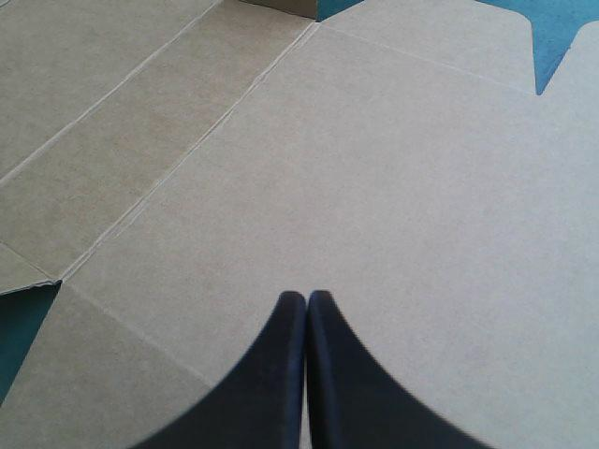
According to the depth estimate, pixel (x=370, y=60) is thirty-six centimetres from the camera.
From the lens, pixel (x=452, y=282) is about twenty-six centimetres away.
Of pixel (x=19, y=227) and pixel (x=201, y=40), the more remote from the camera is pixel (x=201, y=40).
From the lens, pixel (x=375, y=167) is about thirty centimetres away.
